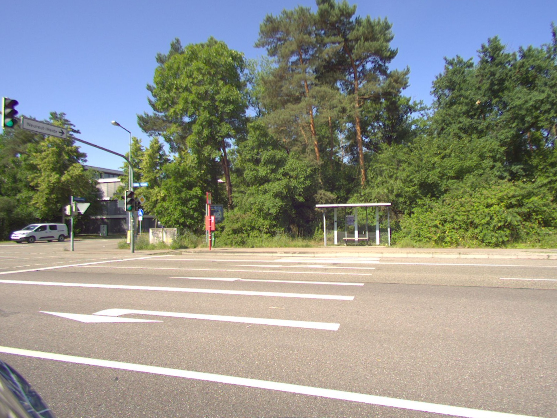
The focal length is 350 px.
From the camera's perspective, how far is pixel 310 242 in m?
22.3

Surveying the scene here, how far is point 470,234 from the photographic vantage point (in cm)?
1763

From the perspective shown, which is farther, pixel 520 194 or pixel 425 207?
pixel 425 207

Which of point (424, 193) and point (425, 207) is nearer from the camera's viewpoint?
point (424, 193)

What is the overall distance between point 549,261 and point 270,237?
14.9 m

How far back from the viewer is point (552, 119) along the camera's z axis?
21.7 m

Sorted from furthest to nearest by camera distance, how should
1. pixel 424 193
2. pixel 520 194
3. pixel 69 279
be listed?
pixel 424 193 → pixel 520 194 → pixel 69 279

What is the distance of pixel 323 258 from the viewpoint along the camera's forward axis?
14853 mm

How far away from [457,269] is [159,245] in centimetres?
1938

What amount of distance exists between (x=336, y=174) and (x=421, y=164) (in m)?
8.44

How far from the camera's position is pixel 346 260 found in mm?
13414

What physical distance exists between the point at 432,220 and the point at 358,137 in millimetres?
9297

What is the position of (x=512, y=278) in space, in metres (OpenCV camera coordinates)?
(5.35, 1.54, 7.73)

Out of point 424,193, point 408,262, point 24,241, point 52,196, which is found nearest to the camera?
point 408,262

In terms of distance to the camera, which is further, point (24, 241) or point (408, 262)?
point (24, 241)

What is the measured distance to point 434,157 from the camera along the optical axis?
22461 millimetres

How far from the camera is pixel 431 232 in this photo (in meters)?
18.5

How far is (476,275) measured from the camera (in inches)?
331

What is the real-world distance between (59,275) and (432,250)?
1444 cm

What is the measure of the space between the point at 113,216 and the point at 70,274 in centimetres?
5712

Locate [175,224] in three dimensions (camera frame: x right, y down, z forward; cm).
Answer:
(-726, 105, 2495)

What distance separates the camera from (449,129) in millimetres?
26559

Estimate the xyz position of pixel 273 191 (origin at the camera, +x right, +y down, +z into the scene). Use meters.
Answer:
(-0.30, -1.04, 21.33)
